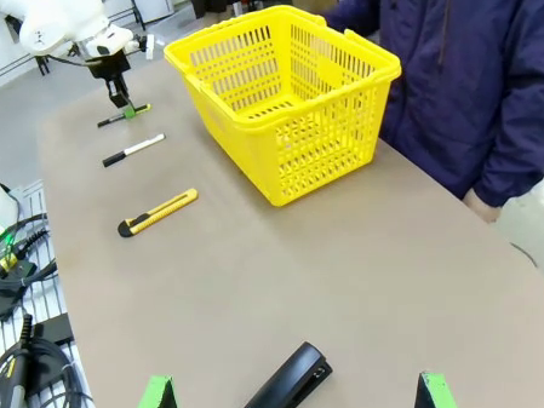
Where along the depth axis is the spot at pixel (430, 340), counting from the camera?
48.3 centimeters.
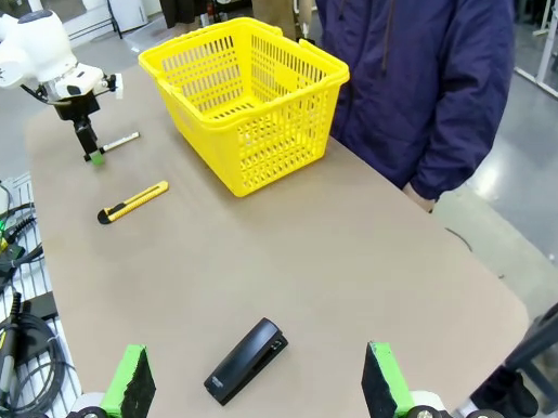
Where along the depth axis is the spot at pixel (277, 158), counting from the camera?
65.0 centimeters.
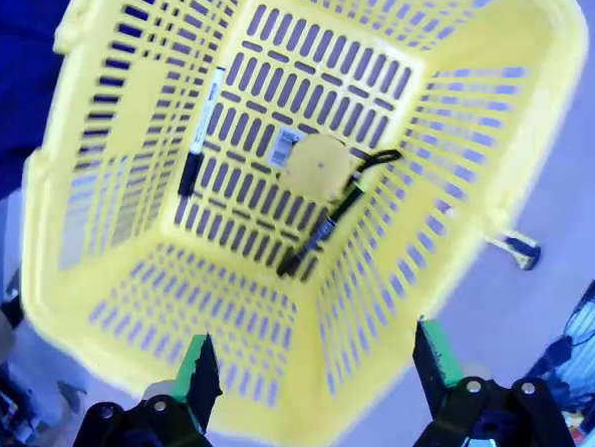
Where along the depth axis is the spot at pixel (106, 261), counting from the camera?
29.3 centimeters.
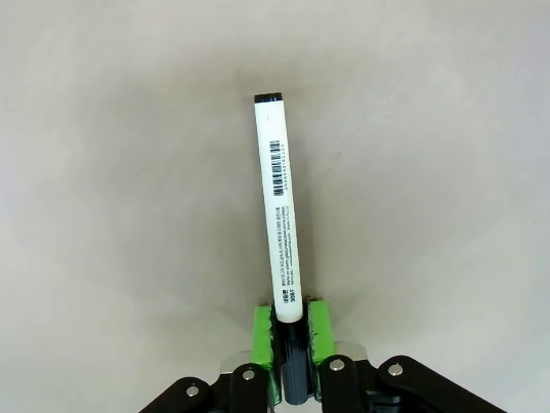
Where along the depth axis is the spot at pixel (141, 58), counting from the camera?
12.5 centimeters.
